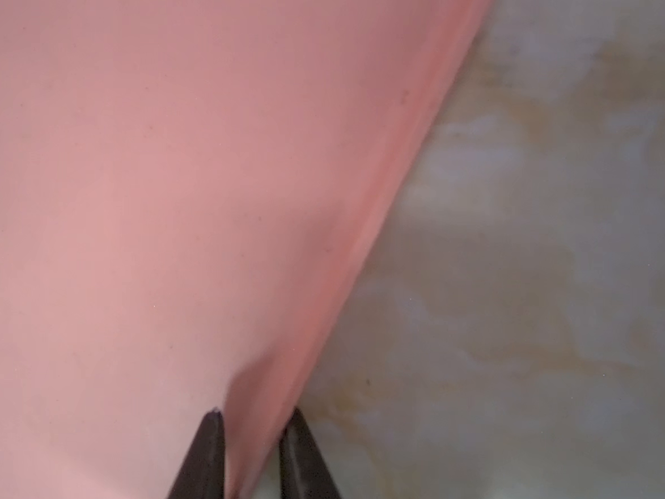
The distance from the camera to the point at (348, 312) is 9.5 cm.
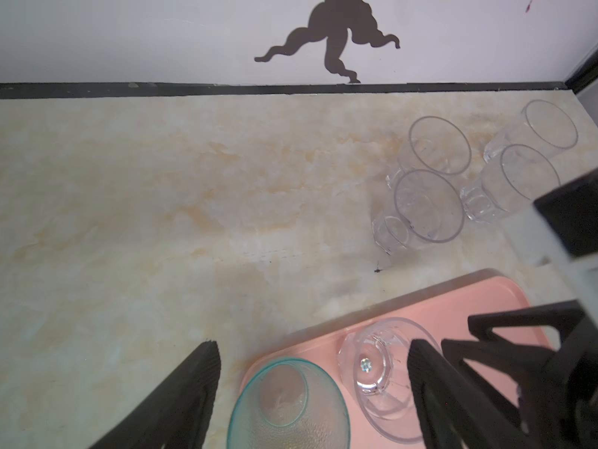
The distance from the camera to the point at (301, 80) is 44.2 cm.
